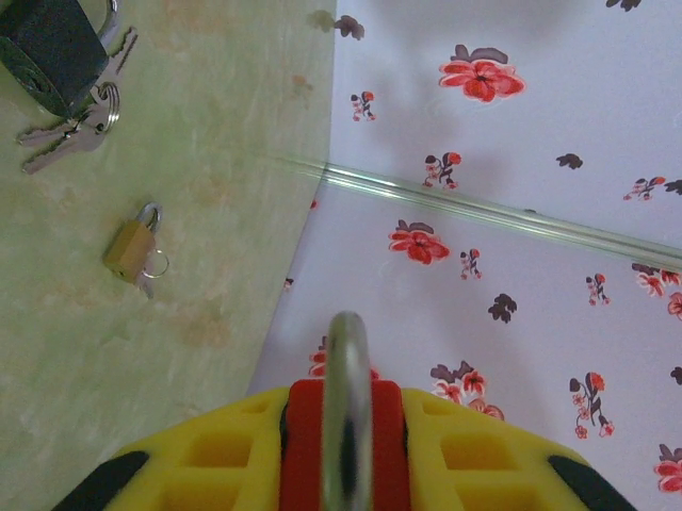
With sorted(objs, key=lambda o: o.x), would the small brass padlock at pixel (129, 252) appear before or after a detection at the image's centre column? Before
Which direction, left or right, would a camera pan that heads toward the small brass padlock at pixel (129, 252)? Left
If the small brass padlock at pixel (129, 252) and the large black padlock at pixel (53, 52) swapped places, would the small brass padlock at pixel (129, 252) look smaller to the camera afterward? No
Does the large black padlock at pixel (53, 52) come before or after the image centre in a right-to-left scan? After
